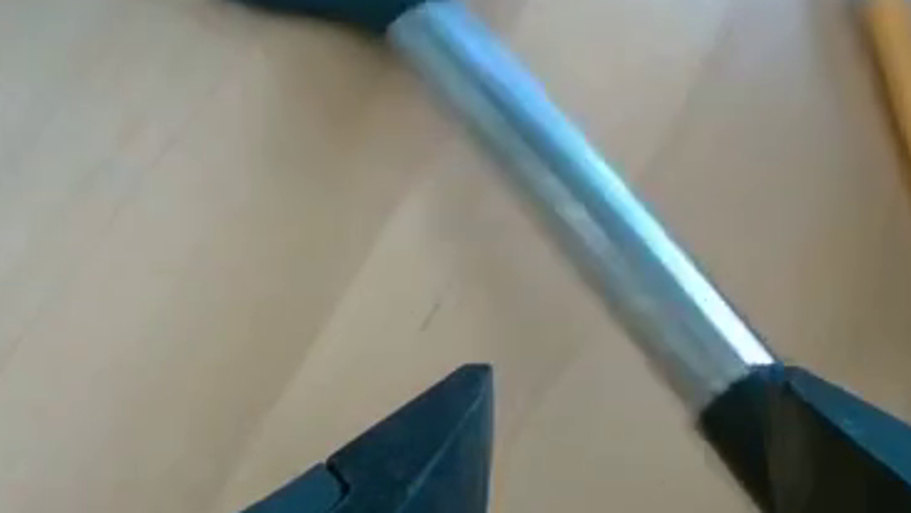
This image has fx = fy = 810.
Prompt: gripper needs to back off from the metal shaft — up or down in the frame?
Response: Down

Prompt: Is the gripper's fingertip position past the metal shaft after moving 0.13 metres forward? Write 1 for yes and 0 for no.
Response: 1

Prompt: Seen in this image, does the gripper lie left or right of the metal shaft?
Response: Right

